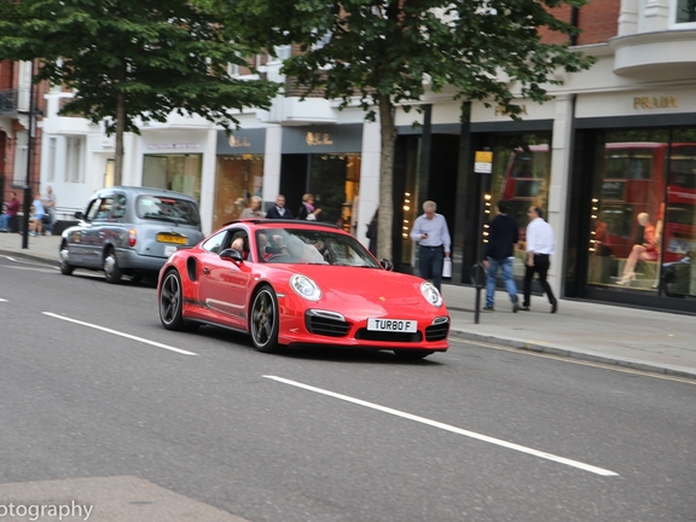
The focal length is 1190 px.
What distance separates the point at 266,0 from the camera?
18.5 meters

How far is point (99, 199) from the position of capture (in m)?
23.2

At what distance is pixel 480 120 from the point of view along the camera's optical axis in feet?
84.4

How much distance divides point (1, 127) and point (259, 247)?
145ft

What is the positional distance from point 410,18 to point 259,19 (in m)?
2.45

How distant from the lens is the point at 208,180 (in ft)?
121

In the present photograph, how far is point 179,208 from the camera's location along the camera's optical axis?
22.6m

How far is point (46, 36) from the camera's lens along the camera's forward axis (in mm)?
27344

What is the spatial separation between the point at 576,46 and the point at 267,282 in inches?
524

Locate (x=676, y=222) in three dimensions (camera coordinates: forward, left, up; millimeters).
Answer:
(21571, -5925, 687)

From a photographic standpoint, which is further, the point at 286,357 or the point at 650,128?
the point at 650,128

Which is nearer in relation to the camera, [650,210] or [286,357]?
[286,357]

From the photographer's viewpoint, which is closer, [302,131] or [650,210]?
[650,210]

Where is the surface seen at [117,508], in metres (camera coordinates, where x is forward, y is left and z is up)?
(5.33, 1.03, -1.11)

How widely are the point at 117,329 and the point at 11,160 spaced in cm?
4301

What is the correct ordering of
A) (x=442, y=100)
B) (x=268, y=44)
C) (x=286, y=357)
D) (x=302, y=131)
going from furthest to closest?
(x=302, y=131)
(x=442, y=100)
(x=268, y=44)
(x=286, y=357)

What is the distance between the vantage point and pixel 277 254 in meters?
12.3

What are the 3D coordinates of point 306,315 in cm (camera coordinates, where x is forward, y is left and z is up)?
(1111, 39, -51)

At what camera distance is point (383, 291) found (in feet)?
37.9

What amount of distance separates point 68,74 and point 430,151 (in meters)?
9.27

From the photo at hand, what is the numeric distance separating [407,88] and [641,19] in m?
5.12

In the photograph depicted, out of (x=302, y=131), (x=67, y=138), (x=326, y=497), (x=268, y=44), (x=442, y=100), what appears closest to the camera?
(x=326, y=497)

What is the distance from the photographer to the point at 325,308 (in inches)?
437
